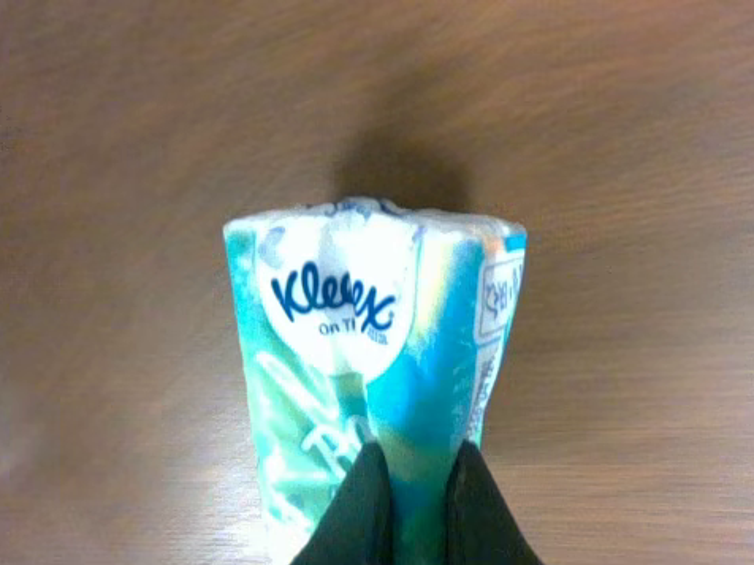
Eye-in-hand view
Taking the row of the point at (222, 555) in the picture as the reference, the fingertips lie above it.
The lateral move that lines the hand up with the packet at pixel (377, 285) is 0.5 centimetres left.
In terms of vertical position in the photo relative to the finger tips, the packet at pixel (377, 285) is further up.
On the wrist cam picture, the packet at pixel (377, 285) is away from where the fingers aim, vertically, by 3.7 centimetres up.
